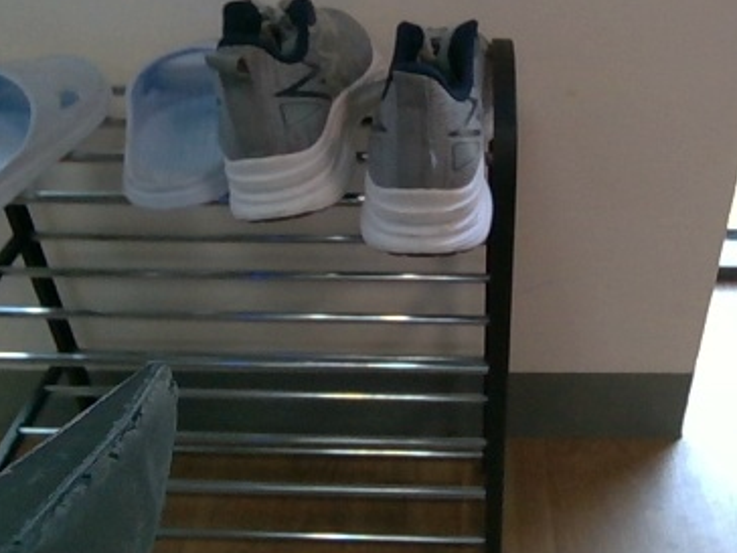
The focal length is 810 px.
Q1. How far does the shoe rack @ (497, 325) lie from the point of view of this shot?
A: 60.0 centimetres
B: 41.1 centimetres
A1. A: 60.0 centimetres

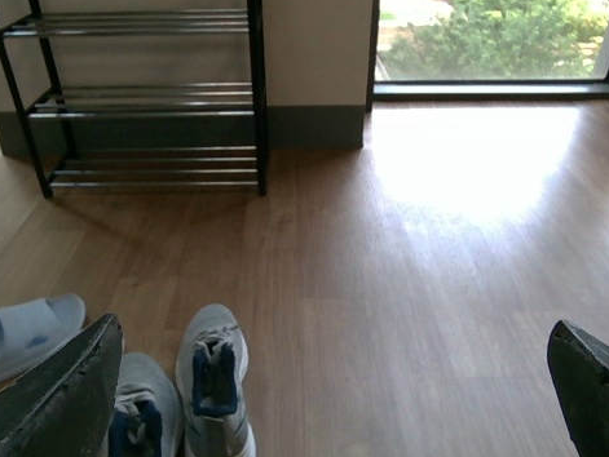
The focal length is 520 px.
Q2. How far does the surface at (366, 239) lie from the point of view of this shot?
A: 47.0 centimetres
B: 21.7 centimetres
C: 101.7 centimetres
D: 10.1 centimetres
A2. C: 101.7 centimetres

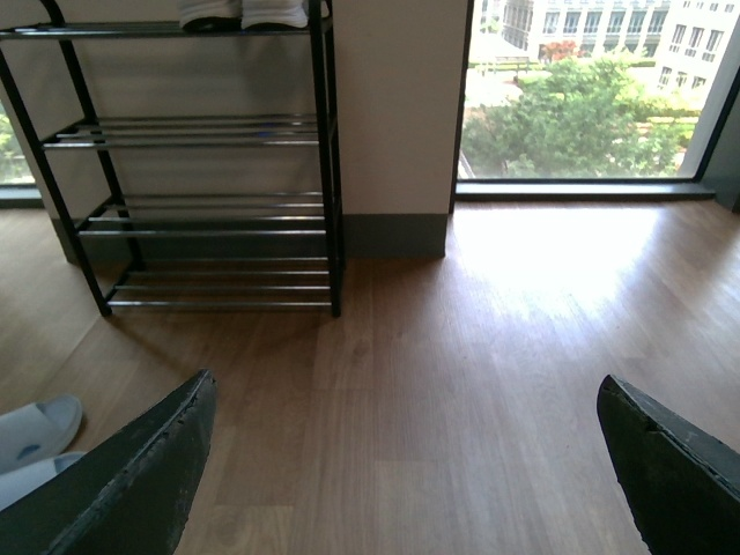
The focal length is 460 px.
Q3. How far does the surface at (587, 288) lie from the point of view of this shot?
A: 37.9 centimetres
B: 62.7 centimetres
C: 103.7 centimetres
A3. C: 103.7 centimetres

